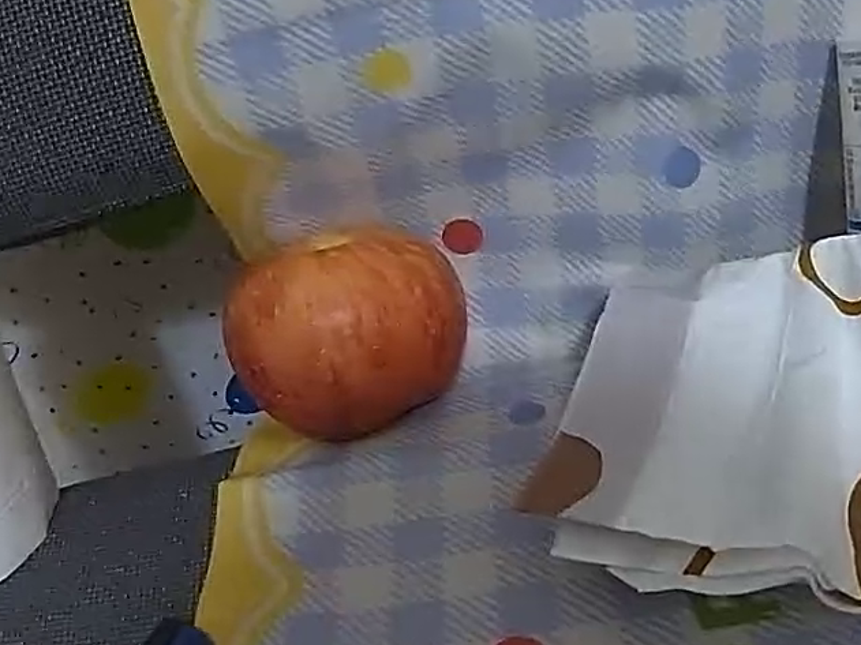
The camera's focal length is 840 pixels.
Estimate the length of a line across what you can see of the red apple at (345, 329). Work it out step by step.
True size ≈ 7.9 cm
Edges: (244, 386), (453, 270)
Size in pixels = √((453 - 244)² + (386 - 270)²) = 239 px
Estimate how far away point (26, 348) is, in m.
0.405
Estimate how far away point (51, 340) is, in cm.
40.9
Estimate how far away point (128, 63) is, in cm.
22.0
